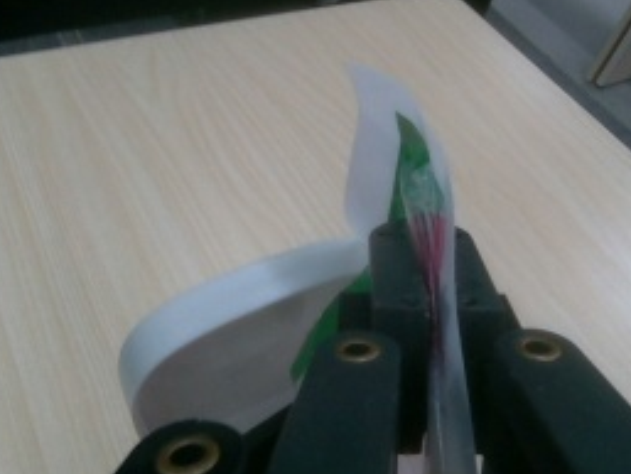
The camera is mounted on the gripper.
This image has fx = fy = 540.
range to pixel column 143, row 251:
33 cm.
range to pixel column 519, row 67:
50 cm.
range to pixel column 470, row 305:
8 cm.
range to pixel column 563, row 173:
42 cm.
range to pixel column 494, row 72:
49 cm.
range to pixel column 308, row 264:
10 cm.
